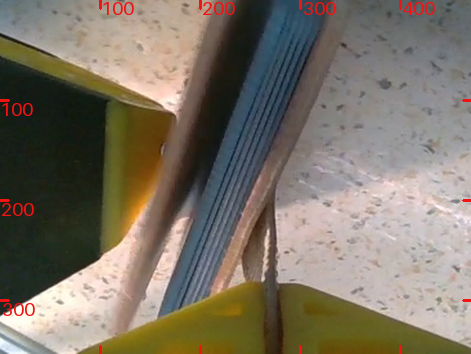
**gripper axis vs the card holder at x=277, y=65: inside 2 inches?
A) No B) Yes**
B

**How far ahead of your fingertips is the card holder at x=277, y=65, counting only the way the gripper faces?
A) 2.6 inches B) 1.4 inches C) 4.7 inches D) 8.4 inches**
A

